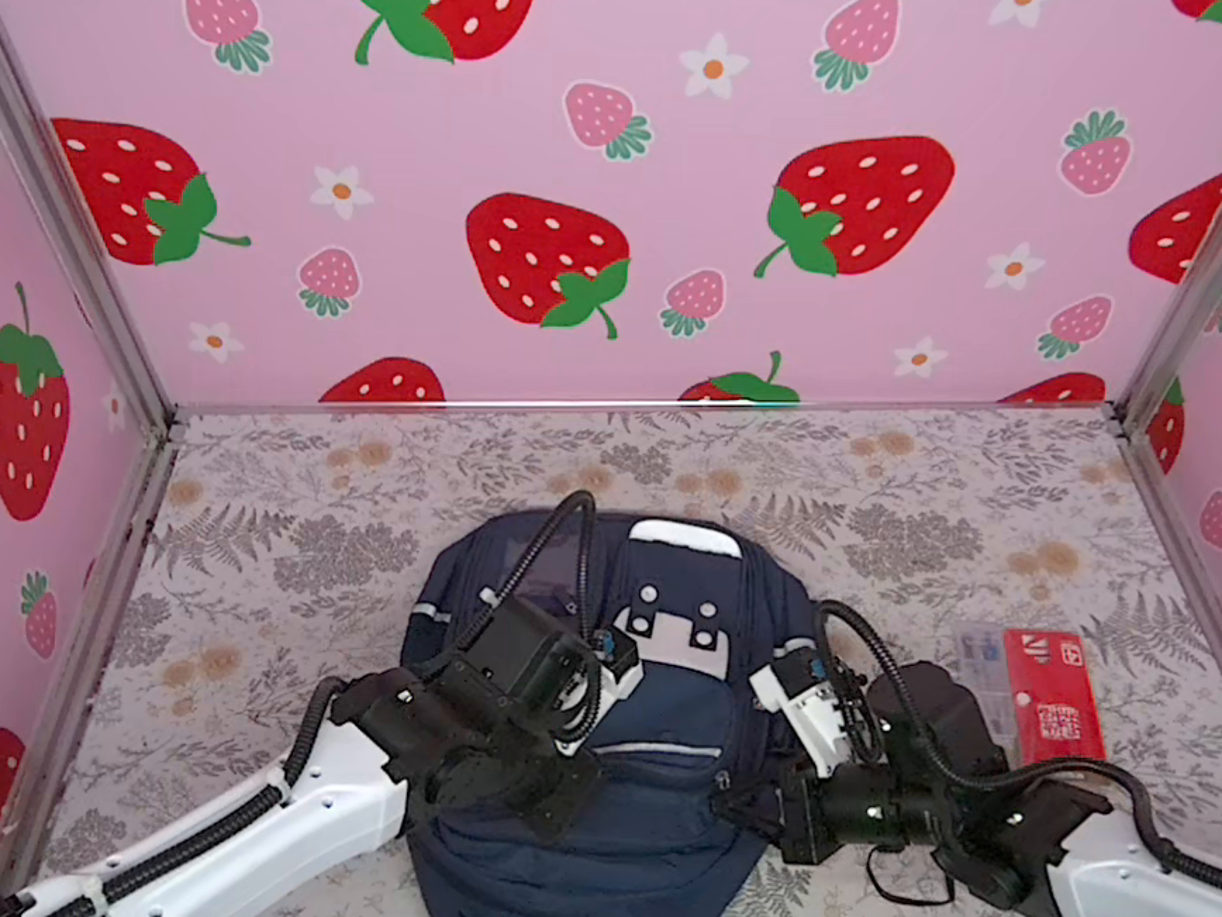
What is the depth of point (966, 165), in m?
1.051
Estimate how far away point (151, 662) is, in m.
1.027
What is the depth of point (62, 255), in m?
1.065
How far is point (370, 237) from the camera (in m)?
1.097
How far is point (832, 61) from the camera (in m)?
0.962
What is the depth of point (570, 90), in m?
0.981
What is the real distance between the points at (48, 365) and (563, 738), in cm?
71.0
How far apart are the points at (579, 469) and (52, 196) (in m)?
0.606
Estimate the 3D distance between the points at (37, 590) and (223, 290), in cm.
37.0
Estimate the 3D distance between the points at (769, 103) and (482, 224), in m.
0.313
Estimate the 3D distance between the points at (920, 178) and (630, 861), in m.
0.731
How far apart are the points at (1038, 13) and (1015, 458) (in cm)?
48.5
